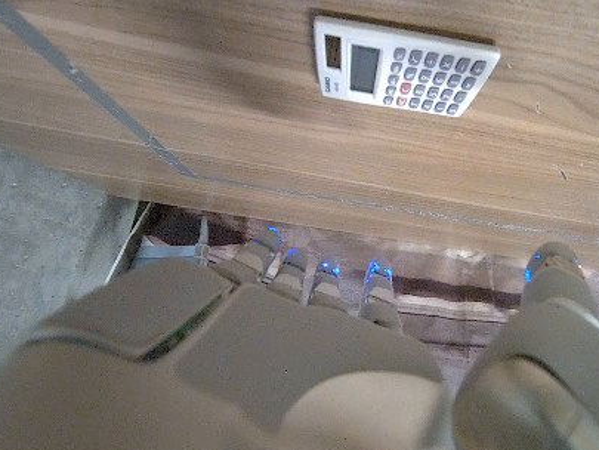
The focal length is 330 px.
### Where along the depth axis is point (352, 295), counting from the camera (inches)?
25.7 inches.

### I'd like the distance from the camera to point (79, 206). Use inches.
26.1 inches.

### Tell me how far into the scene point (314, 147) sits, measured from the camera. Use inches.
11.5 inches.

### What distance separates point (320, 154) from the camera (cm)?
30.6 centimeters.

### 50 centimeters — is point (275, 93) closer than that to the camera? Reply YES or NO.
YES.

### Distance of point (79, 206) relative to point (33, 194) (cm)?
9.6 centimeters.

